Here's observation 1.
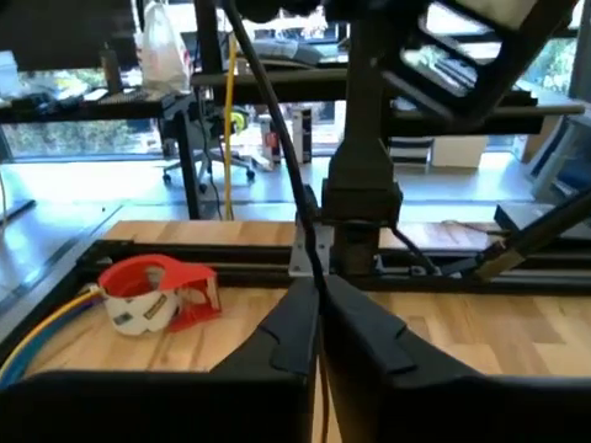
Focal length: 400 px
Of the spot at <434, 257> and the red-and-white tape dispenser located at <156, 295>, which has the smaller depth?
The red-and-white tape dispenser located at <156, 295> is nearer the lens.

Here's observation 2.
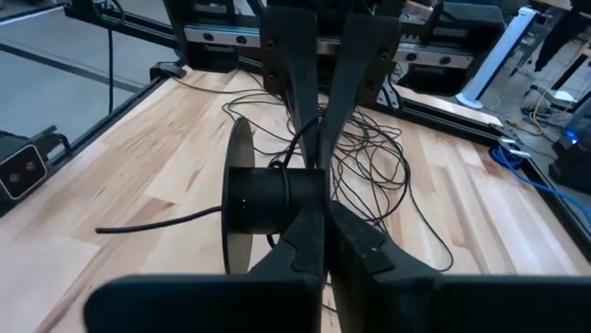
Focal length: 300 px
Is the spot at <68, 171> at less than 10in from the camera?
No.

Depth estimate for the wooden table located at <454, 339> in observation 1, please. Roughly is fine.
Around 17in.

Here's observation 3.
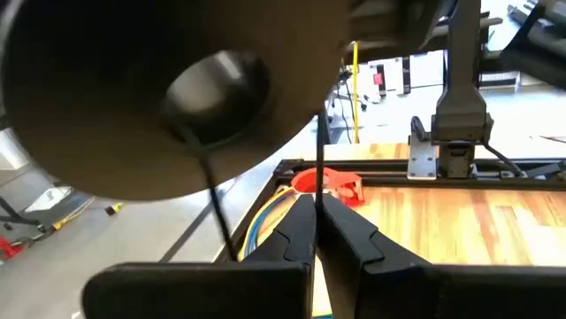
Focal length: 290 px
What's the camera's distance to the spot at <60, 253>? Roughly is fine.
Somewhere near 85in.

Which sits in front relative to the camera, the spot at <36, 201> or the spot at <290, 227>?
Going with the spot at <290, 227>.

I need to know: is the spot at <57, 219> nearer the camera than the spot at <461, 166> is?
No.

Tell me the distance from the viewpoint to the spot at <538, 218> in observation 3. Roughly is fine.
The spot at <538, 218> in observation 3 sits about 16in away.

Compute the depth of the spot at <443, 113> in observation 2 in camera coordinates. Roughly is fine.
27in or so.

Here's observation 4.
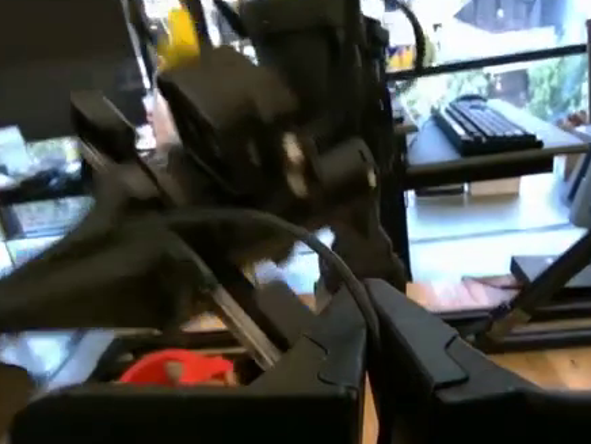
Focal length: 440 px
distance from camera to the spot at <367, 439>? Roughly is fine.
Somewhere near 18in.

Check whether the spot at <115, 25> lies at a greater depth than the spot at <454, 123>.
Yes.

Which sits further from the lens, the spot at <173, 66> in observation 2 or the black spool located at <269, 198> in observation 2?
My answer is the spot at <173, 66> in observation 2.

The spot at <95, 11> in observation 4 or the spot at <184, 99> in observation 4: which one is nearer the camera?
I'd say the spot at <184, 99> in observation 4.

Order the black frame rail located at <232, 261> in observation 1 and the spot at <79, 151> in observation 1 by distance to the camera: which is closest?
Should be the black frame rail located at <232, 261> in observation 1.

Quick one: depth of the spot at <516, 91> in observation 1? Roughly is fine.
31in, roughly.

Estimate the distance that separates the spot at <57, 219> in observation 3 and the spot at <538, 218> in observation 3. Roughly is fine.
130in or so.

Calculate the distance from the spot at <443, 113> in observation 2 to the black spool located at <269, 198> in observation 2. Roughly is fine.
Looks like 27in.

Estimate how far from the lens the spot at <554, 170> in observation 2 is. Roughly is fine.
It's roughly 94in from the lens.

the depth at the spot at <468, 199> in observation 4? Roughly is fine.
That's 116in.

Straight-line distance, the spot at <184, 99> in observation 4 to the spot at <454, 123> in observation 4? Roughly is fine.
Estimated: 36in.

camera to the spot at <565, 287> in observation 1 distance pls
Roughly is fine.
The camera is 19in from the spot at <565, 287> in observation 1.

